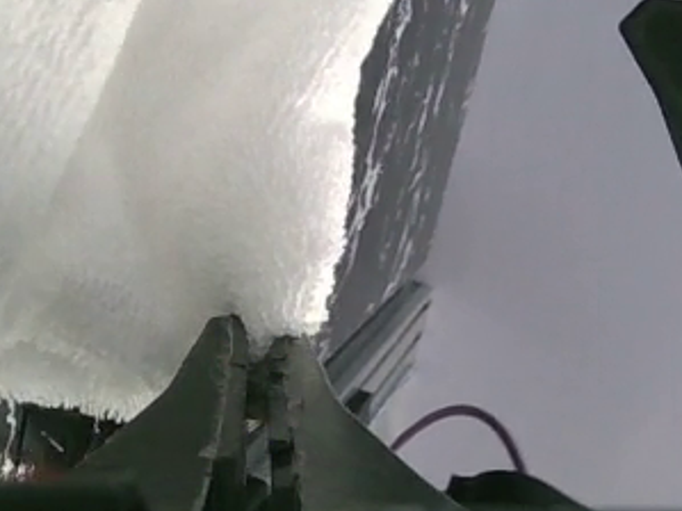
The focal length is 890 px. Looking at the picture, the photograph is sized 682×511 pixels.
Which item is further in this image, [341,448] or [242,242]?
[242,242]

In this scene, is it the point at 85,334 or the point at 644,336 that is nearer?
the point at 85,334

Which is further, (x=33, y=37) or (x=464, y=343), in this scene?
(x=464, y=343)

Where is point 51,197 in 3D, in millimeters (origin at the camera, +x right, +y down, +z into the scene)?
(-47, -9, 141)

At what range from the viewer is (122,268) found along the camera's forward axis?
0.15 metres

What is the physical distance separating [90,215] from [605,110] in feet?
1.99

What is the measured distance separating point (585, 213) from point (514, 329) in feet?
0.37

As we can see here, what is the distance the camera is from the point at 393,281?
58.4cm

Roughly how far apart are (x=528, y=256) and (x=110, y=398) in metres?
0.61

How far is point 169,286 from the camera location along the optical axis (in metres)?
0.15

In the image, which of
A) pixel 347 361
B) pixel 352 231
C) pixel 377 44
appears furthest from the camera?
pixel 347 361

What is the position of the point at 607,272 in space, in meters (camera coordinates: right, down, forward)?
(0.210, 0.013, 0.720)

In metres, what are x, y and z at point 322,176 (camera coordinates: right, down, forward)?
(-0.003, -0.013, 0.146)

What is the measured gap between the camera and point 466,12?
55.1cm

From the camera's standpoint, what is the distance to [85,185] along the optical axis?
0.477 ft

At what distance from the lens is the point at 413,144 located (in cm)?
51.7

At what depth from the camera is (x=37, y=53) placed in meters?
0.13

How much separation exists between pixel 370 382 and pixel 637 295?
0.793ft

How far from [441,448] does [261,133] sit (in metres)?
0.68

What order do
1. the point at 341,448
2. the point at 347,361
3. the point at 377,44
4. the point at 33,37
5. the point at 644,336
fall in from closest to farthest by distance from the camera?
the point at 341,448 → the point at 33,37 → the point at 377,44 → the point at 347,361 → the point at 644,336

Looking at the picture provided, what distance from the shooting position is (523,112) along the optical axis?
70.7 cm

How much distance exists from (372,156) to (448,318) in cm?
36.3

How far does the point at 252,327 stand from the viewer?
143mm
